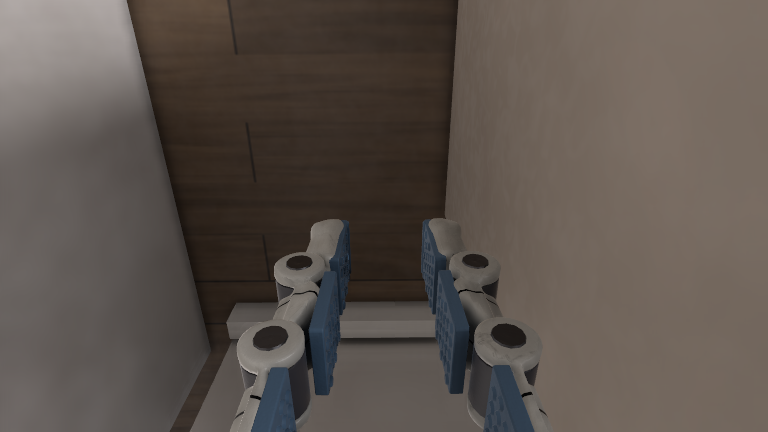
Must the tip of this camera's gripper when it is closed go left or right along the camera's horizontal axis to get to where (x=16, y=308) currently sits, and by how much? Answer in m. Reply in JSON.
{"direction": "left", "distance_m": 0.502}

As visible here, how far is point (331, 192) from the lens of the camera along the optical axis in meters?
0.985

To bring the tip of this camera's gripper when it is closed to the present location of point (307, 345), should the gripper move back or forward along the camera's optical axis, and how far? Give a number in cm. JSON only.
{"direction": "back", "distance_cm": 2.9}

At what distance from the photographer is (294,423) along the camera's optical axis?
0.293 feet

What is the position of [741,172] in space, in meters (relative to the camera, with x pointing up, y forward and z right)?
(0.018, 0.172, 0.150)

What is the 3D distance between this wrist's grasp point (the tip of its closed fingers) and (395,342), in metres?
0.991

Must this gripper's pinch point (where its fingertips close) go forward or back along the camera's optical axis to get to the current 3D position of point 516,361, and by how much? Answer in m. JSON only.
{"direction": "back", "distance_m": 0.052}

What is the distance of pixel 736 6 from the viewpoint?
0.174m

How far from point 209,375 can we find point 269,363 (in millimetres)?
1330

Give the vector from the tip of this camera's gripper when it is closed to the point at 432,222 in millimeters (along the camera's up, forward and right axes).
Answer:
(17, 7, 16)

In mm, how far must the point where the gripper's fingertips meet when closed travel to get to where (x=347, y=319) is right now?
955

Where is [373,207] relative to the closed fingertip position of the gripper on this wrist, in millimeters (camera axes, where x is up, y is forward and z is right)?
(40, 864, -27)

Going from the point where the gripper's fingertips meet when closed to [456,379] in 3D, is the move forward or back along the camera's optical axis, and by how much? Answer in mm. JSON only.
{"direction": "back", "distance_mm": 35}

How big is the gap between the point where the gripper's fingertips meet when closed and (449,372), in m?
0.043

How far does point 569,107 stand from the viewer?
1.080 ft

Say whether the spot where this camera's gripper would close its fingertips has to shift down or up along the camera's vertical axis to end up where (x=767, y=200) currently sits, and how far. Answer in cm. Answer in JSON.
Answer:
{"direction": "up", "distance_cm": 2.5}

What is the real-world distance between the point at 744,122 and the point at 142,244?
37.45 inches

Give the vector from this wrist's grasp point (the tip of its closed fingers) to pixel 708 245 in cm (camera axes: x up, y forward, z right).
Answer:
(0.5, 5.1, 14.9)

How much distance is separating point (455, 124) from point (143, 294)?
736 mm

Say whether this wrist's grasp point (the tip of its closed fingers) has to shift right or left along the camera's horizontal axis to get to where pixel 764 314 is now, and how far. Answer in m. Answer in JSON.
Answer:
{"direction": "right", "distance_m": 0.149}
